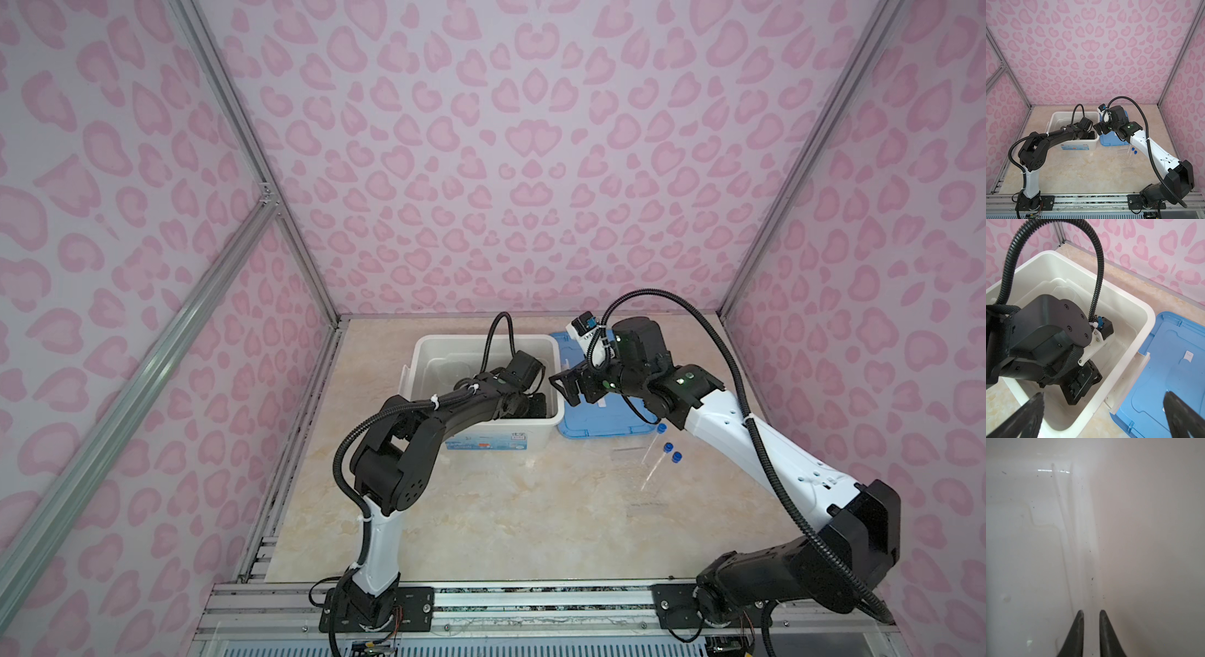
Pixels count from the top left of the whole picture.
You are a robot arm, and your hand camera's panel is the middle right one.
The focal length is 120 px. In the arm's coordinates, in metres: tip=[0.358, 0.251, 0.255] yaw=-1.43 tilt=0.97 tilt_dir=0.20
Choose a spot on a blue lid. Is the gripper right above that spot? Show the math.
Blue lid: pixel (1195, 370)
Going straight down, the gripper lands at: (1107, 399)
Offset right in the picture ≈ 0.223 m
Offset up in the picture ≈ 0.061 m
Picture right, in the arm's axes = (cos(yaw), sin(yaw)) = (cos(-1.43), sin(-1.43)) = (0.140, -0.990)
Picture up, in the arm's axes = (-sin(yaw), cos(yaw)) = (0.990, 0.140)
Move = offset right × picture right + offset up × picture up = 0.223 × (0.140, -0.990) + 0.061 × (0.990, 0.140) = (0.092, -0.212) m
Goal = tip + move = (0.358, 0.251) + (0.092, -0.212) = (0.450, 0.039) m
Distance to move = √(0.092² + (-0.212)²) = 0.231 m
Lined up (within 0.02 m)? 0.231 ≥ 0.02, so no
